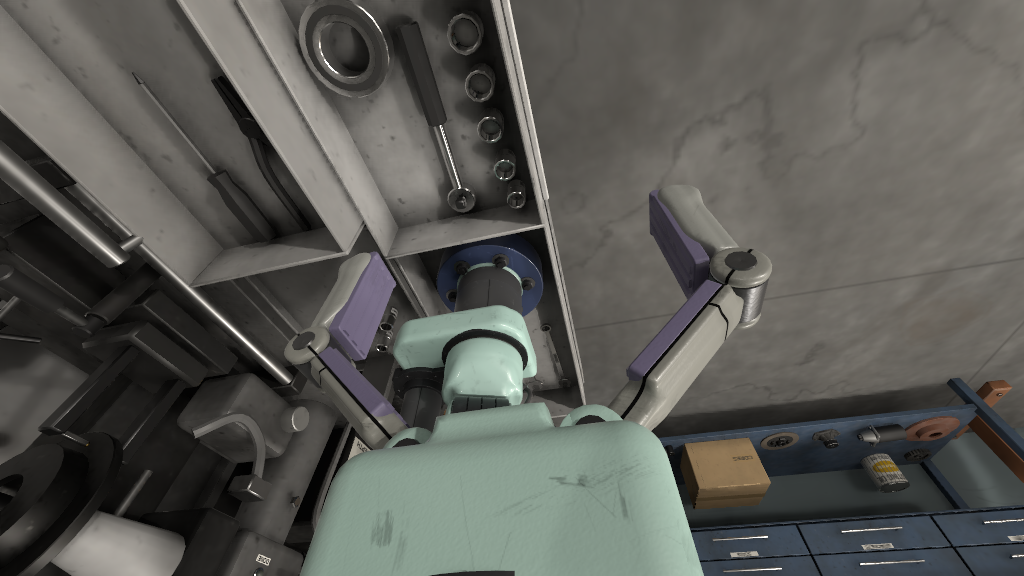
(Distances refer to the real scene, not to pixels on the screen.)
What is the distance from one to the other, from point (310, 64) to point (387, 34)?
0.287ft

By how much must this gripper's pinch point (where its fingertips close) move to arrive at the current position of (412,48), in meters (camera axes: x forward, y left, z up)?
(0.265, 0.102, 0.231)

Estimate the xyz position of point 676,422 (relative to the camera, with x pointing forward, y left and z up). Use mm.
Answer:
(2289, -987, -807)

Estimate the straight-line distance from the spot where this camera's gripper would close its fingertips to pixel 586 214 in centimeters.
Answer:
127.4

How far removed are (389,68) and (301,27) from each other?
0.087 metres

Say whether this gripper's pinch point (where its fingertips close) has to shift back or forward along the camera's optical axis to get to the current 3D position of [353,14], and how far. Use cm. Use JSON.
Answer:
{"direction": "forward", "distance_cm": 24.4}

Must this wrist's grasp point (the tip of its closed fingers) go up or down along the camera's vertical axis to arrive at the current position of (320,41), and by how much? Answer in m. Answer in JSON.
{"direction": "up", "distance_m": 0.235}

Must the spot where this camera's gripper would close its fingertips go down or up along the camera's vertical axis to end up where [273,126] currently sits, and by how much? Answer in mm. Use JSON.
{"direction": "up", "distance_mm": 134}

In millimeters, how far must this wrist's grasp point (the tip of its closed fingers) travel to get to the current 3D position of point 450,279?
477

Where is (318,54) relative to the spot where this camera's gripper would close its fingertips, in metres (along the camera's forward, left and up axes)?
(0.267, 0.200, 0.226)

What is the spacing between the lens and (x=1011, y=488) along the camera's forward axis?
6.944 feet

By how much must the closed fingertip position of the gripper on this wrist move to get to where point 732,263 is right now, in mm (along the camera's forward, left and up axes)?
(-45, -49, -10)

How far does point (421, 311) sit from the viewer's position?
607 millimetres

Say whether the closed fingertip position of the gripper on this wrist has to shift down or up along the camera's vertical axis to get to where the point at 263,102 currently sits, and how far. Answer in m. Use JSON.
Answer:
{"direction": "up", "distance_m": 0.152}

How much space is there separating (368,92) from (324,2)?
0.271ft

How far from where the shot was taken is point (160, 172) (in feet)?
1.477

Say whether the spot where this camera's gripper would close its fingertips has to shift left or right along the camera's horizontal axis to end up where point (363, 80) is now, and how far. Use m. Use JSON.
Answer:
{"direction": "left", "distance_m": 0.159}

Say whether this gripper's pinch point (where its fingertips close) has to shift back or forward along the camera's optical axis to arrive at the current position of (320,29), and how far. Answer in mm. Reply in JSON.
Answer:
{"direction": "forward", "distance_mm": 252}

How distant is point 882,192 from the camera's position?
1.288 m

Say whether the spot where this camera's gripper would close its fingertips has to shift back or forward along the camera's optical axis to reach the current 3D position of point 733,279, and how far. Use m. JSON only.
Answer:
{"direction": "back", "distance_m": 0.047}
